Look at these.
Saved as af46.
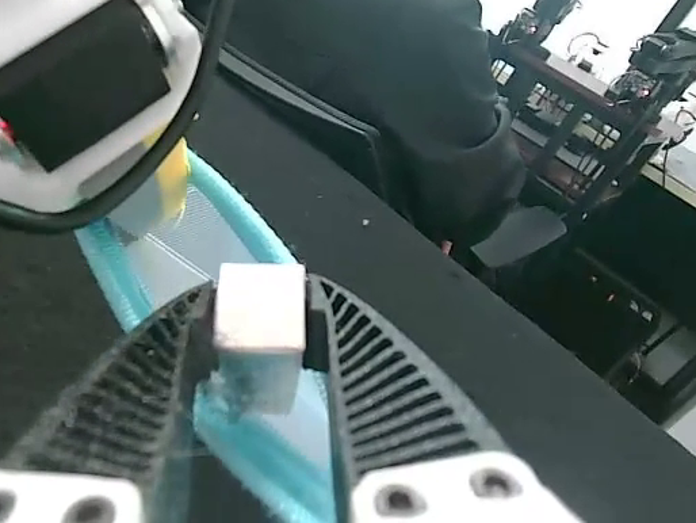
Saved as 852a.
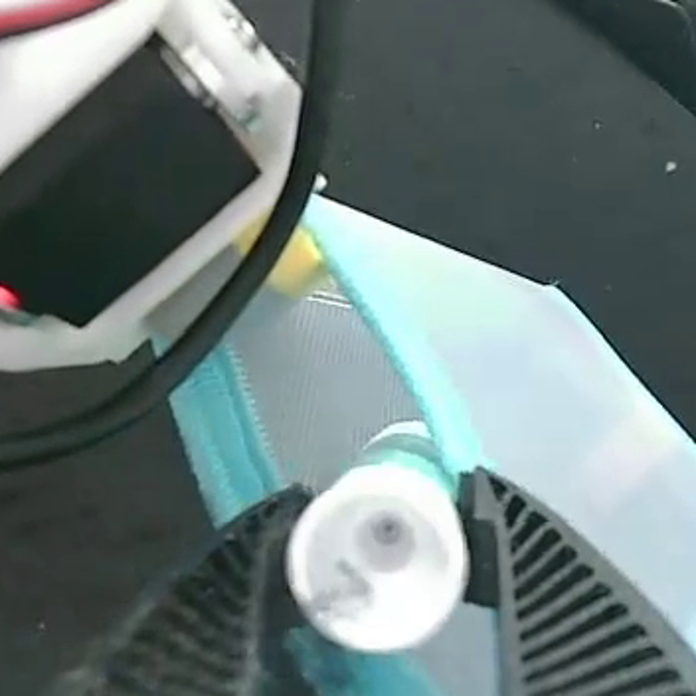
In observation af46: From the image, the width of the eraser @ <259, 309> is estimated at 2 centimeters.
